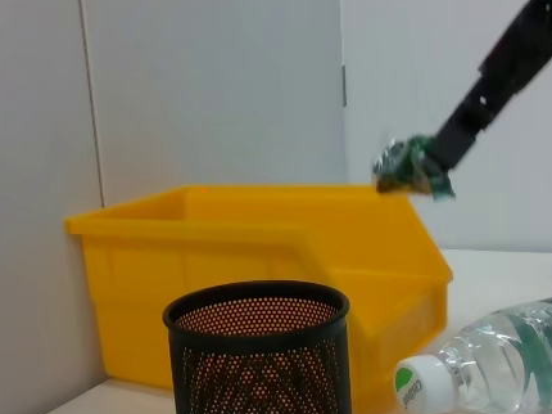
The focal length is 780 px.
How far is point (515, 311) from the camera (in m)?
0.446
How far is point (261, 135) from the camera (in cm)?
73.0
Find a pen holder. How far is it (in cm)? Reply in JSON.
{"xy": [257, 347], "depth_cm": 30.7}
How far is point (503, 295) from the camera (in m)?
0.671
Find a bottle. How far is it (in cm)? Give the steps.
Position in the image: (528, 358)
Edge pixels: (497, 311), (520, 413)
Span in the image = sqrt((520 - 497)^2 + (413 - 311)^2) = 105 px
Actual span ≈ 5.7 cm
Distance = focal length * actual span / span in the image = 780 * 5.7 / 105 = 42.3 cm
